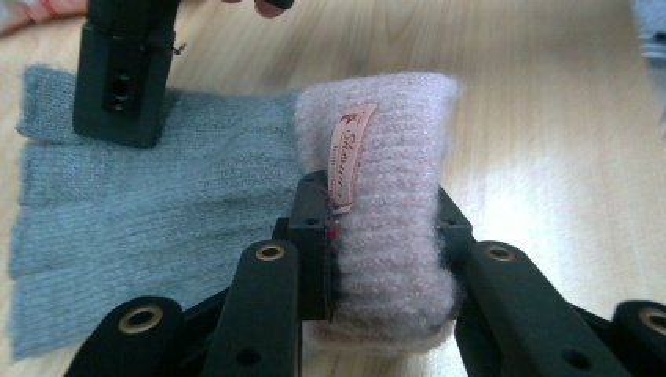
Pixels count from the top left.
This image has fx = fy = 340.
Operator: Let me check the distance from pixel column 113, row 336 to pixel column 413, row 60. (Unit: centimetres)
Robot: 17.6 centimetres
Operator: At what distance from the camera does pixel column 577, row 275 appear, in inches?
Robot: 4.9 inches
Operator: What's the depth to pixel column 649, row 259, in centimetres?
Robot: 12.5 centimetres
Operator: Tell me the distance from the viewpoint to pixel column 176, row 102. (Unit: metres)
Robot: 0.161 metres
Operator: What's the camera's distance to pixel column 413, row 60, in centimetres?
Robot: 18.1 centimetres
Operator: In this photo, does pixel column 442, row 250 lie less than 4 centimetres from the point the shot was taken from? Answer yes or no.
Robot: no
